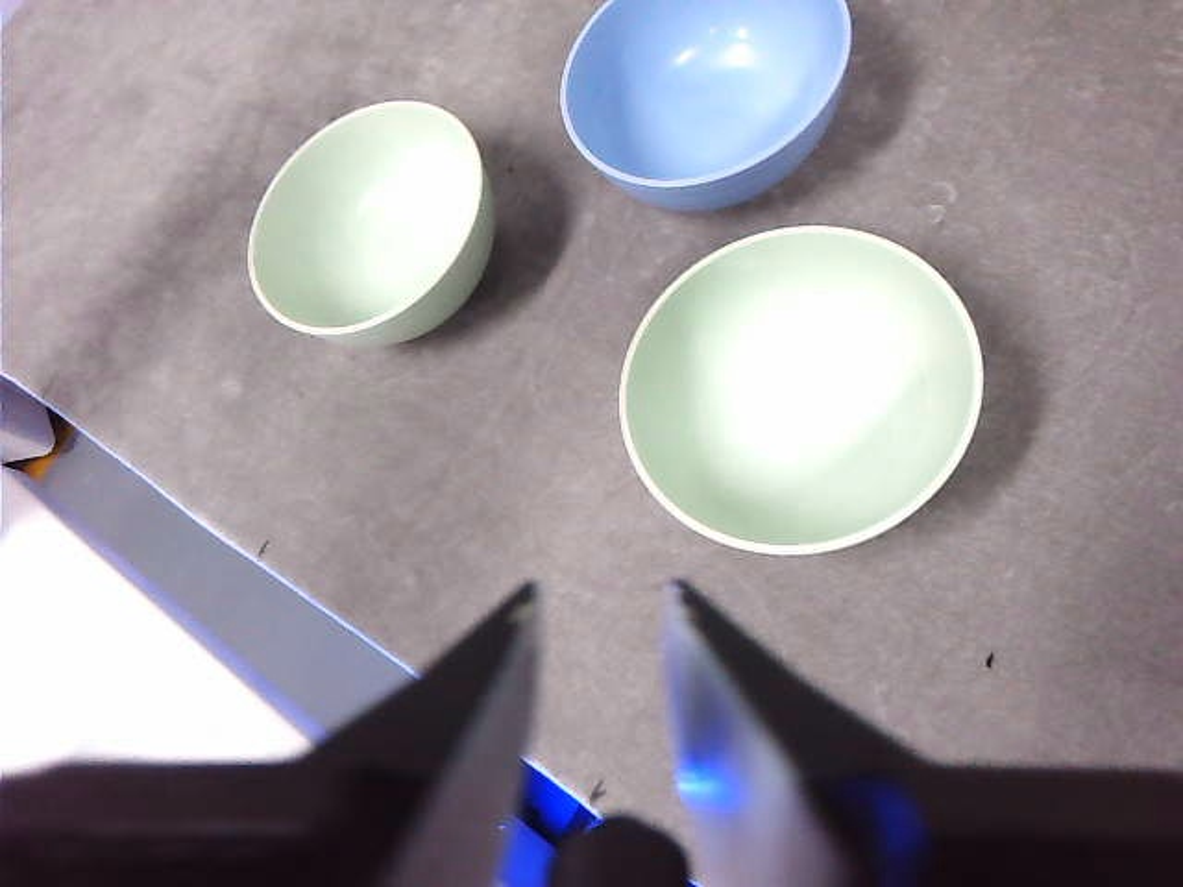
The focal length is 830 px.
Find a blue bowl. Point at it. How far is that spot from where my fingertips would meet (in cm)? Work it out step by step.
Where the fingertips would meet: at (605, 601), depth ≈ 13.4 cm
Blue bowl: at (707, 91), depth ≈ 44.3 cm
Forward = object depth - fingertip depth = 44.3 - 13.4 = 30.9 cm
Right of the fingertips ≈ 5.3 cm
Down from the fingertips ≈ -21.1 cm
Straight-line distance = √(forward² + right² + down²) = √(30.9² + 5.3² + (-21.1)²) = 37.8 cm
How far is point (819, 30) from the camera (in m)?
0.396
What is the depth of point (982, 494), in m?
0.337
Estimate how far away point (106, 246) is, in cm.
55.9
